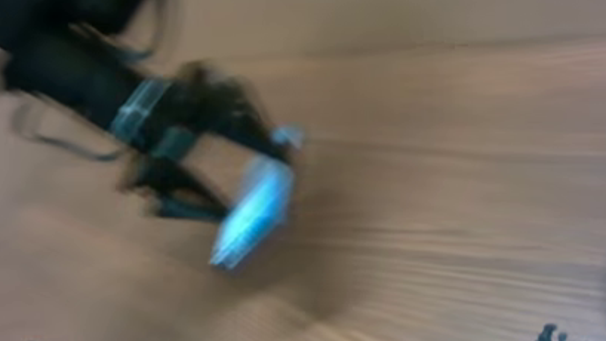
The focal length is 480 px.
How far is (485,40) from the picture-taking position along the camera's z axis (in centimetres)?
58.3

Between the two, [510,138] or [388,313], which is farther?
[510,138]

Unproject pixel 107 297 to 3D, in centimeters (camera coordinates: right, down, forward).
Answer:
(-25.1, 16.3, 60.6)

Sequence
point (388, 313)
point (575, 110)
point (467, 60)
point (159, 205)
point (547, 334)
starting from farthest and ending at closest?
1. point (467, 60)
2. point (575, 110)
3. point (388, 313)
4. point (159, 205)
5. point (547, 334)

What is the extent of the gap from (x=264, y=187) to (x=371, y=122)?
252 millimetres

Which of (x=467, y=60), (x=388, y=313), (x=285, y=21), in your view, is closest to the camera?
(x=388, y=313)

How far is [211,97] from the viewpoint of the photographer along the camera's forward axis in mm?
339

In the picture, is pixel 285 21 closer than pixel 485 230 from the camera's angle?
No

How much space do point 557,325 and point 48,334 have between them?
59.4 centimetres

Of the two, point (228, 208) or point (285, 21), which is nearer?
point (228, 208)

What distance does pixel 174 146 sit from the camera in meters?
0.35

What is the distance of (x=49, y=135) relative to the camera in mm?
938

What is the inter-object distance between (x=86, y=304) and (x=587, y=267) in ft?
1.87

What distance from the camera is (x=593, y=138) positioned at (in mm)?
437

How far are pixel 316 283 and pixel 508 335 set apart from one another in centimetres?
18.4

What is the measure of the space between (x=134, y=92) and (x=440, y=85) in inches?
14.54

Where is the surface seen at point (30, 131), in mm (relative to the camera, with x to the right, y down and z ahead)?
(-517, -74, 910)

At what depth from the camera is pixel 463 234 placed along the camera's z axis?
43.4 centimetres

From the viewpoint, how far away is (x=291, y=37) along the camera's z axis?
75.4 centimetres

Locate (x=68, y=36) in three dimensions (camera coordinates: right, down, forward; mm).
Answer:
(-157, -89, 324)

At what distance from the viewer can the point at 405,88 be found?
0.60 m

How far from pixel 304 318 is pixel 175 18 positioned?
630mm

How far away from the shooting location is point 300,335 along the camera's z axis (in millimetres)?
444
